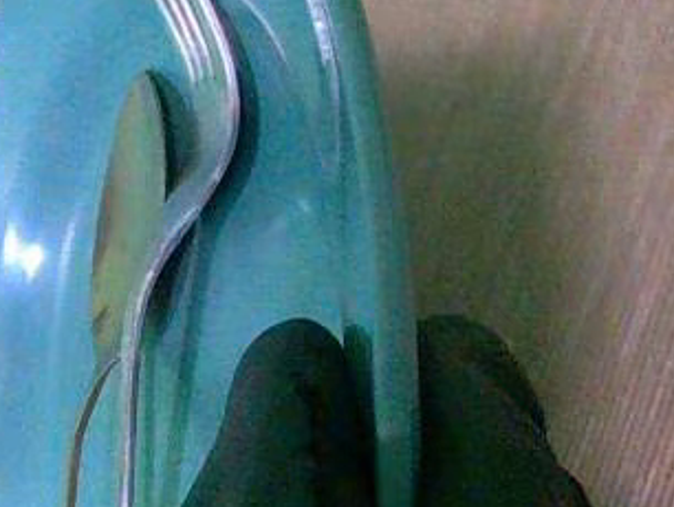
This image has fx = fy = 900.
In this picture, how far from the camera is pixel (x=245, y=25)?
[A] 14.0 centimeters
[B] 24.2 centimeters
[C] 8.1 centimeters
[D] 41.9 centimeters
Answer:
[A]
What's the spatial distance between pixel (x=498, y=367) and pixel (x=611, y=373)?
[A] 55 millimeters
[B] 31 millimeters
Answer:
[A]
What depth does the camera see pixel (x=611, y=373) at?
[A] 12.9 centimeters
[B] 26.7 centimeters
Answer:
[A]
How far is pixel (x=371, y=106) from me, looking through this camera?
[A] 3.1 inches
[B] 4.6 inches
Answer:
[A]
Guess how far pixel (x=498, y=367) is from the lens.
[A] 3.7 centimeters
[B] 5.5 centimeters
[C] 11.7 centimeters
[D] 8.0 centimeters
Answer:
[D]
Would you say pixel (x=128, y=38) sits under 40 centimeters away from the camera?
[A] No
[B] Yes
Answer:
[B]
